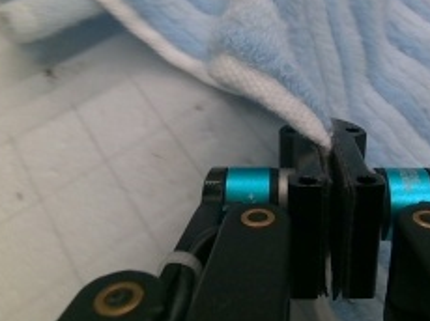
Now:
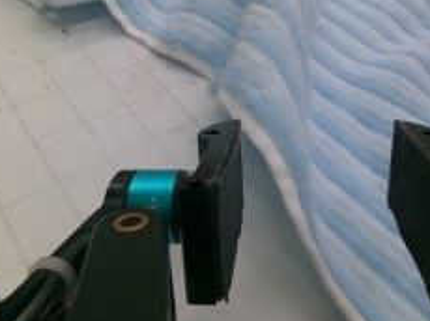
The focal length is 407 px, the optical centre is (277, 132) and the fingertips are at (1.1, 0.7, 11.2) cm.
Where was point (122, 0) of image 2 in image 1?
[145, 8]
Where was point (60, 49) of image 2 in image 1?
[43, 114]
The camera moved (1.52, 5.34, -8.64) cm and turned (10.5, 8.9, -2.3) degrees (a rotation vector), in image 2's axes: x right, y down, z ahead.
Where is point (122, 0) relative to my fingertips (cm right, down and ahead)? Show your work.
Match in image 1: (145, 8)
Lens distortion: small
Corrected for the turn = (145, 8) rotated by (-10.5, -8.9, 2.3) degrees = (82, 74)
Shift in y = 74 - 0 = 74 px
Pixels from centre = 74 - 132 = -58 px
Depth = (focal length * move down - pixels from centre * move ahead) / shift = (407 * 5.34 - (-58) * (-8.64)) / 74 = (2173.38 - 501.12) / 74 = 1672.26 / 74 = 22.6 cm
Right of the camera = (x - centre x) * depth / focal length = (122 - 277) * 22.6 / 407 = -8.6 cm
Down from the camera = (y - centre y) * depth / focal length = (0 - 132) * 22.6 / 407 = -7.3 cm
From the fingertips = (right, down, depth) - fingertips = (-8.6, -7.3, 22.6) - (1.1, 0.7, 11.2) = (-9.7, -8.0, 11.4) cm
Would the fingertips close on that exact spot? no
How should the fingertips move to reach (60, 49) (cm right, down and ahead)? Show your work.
Match in image 1: (43, 114)
Lens distortion: small
Corrected for the turn = (43, 114) rotated by (-10.5, -8.9, 2.3) degrees = (-53, 179)
Shift in y = 179 - 49 = 130 px
Pixels from centre = 179 - 132 = 47 px
Depth = (focal length * move down - pixels from centre * move ahead) / shift = (407 * 5.34 - 47 * (-8.64)) / 130 = (2173.38 - (-406.08)) / 130 = 2579.46 / 130 = 19.8 cm
Right of the camera = (x - centre x) * depth / focal length = (60 - 277) * 19.8 / 407 = -10.6 cm
Down from the camera = (y - centre y) * depth / focal length = (49 - 132) * 19.8 / 407 = -4.0 cm
From the fingertips = (right, down, depth) - fingertips = (-10.6, -4.0, 19.8) - (1.1, 0.7, 11.2) = (-11.7, -4.7, 8.6) cm
Would the fingertips close on that exact spot? no
